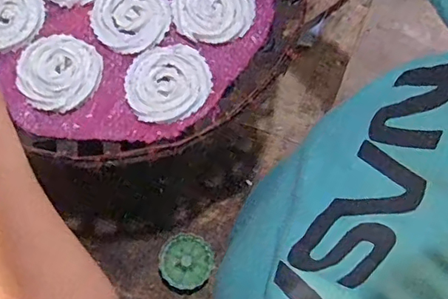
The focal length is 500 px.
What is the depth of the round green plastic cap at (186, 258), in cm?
59.8
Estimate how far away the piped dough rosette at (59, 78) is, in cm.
45.8
